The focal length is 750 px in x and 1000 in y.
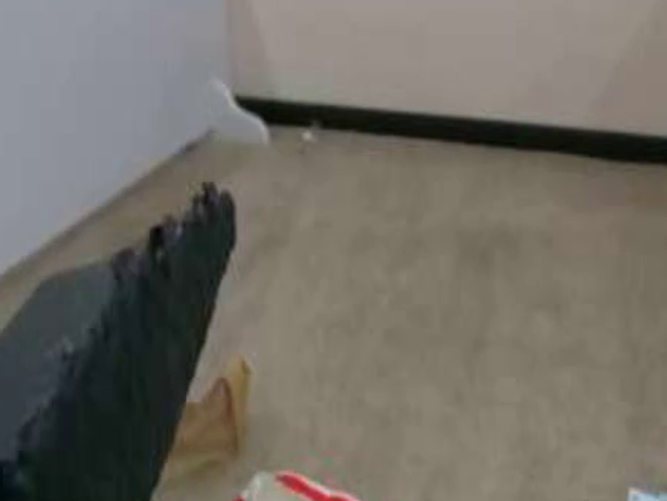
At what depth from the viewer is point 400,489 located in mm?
831

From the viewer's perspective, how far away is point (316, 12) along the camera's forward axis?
179.5 cm

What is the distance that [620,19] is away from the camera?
5.081ft

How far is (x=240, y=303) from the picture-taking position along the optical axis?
46.99 inches

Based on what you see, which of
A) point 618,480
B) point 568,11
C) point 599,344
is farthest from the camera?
point 568,11

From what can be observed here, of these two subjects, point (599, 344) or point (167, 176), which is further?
point (167, 176)

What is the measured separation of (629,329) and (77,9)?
3.303 ft

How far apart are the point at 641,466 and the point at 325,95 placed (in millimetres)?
1186

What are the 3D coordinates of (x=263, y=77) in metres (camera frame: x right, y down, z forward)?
(-0.160, -0.323, 1.890)

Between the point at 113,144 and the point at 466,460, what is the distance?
90.0 centimetres

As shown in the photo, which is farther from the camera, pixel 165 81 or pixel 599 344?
pixel 165 81

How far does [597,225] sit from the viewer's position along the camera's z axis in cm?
135.5

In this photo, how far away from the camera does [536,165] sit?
161.5 cm

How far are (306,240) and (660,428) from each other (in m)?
0.69

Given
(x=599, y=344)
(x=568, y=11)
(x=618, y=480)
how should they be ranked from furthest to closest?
(x=568, y=11) → (x=599, y=344) → (x=618, y=480)

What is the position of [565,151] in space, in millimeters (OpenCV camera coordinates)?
(546, -174, 1672)

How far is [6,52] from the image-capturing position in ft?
4.02

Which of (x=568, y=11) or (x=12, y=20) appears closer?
(x=12, y=20)

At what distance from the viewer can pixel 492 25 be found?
1654 mm

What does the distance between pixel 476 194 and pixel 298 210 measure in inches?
14.15

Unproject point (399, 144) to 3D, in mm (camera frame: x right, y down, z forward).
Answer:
(162, -189, 1755)

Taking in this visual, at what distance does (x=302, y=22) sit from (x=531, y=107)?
1.867 ft

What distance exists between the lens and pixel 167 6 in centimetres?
162.6
